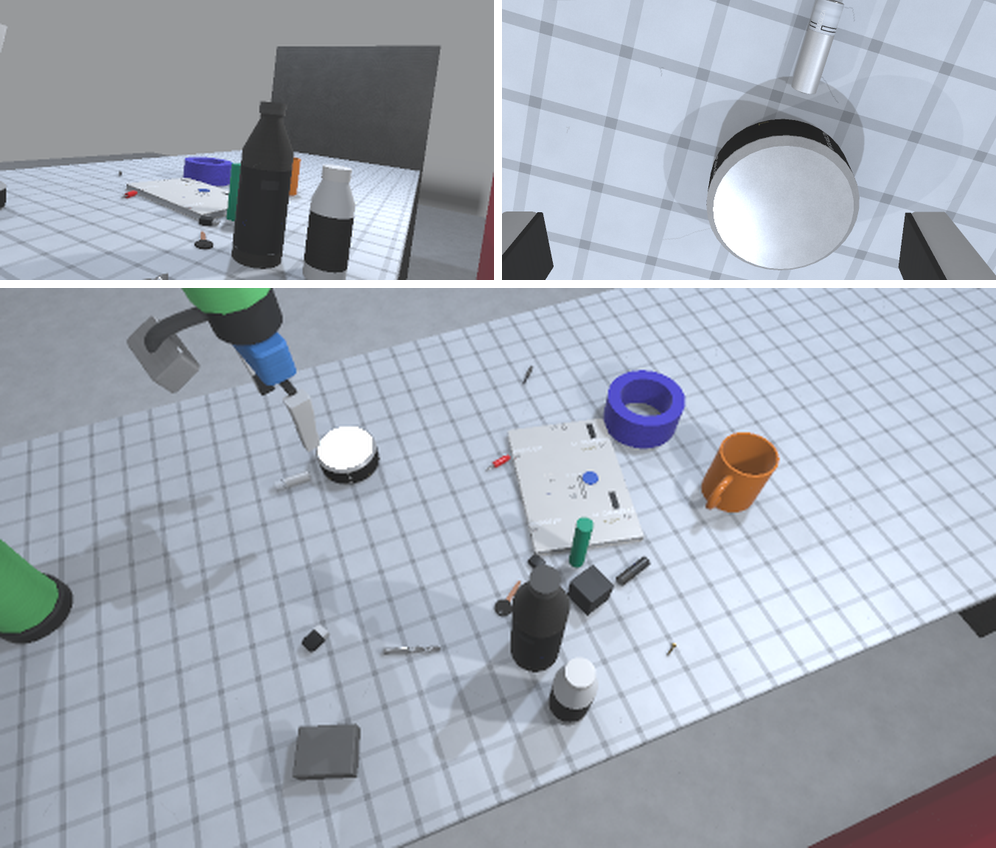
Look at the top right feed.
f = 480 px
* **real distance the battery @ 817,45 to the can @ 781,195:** 8cm
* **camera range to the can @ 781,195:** 26cm
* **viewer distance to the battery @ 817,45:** 25cm
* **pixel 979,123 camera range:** 28cm
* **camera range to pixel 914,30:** 26cm
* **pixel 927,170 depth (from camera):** 30cm
